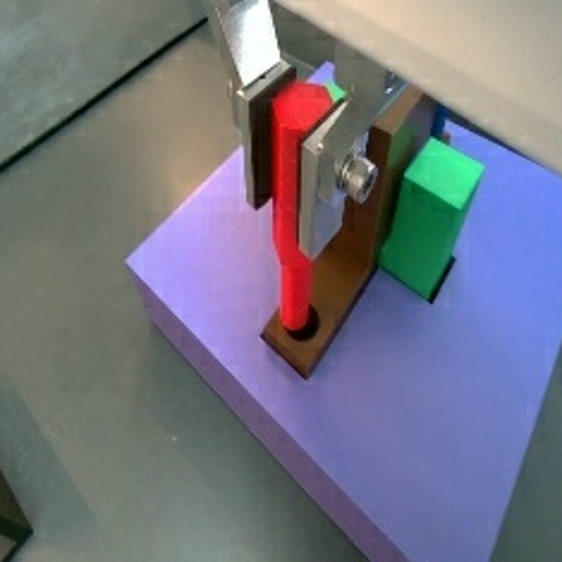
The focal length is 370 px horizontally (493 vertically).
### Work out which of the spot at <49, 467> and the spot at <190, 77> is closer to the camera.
spot at <49, 467>

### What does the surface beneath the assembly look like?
A plain grey, smooth surface

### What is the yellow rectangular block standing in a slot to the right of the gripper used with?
There's no yellow block there; it's green

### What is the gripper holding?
A red peg-like piece

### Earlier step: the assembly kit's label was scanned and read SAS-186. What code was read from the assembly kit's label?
SAS-186

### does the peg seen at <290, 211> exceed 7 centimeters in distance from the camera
Yes.

